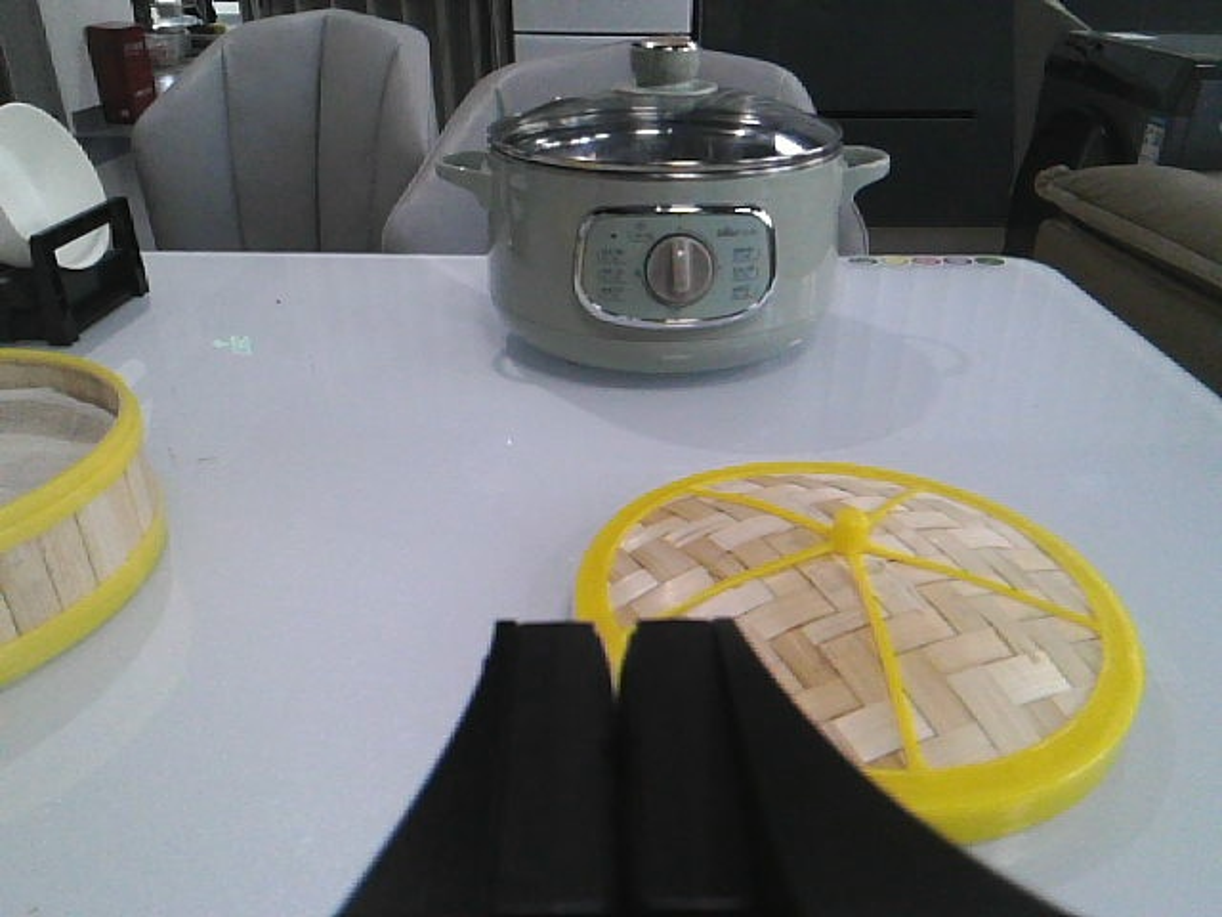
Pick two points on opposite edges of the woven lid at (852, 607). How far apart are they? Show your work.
Real size ~ 21.6 cm
Edge pixels: (641, 499), (1118, 744)
Apparent size = sqrt((1118 - 641)**2 + (744 - 499)**2) = 536 px
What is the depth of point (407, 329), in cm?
71.1
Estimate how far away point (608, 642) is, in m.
0.353
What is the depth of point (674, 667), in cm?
10.5
